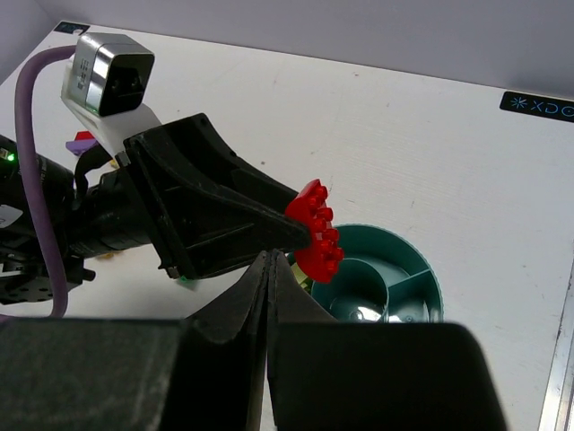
> Work out how far pixel x=467, y=398 is from the camera's viewpoint.
30 millimetres
> Give the depth of pixel x=310, y=70 relative to the camera.
576 millimetres
> Compute the depth of pixel x=329, y=100 in camera coordinates.
538 millimetres
